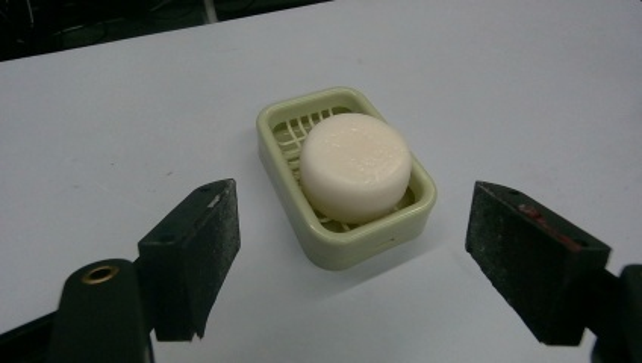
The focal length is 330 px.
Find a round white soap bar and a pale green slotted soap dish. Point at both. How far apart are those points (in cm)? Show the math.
Round white soap bar: pixel (355, 153), depth: about 18.7 cm
Pale green slotted soap dish: pixel (339, 244), depth: about 17.7 cm
Gap in the image plane: about 5.1 cm
Depth gap = 18.7 - 17.7 = 1.0 cm
Straight-line distance = sqrt(gap in the image plane^2 + depth gap^2) = sqrt(5.1^2 + 1.0^2) = 5.2 cm
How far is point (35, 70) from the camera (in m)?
0.292
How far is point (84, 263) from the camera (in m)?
0.195
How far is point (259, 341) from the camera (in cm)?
17.6
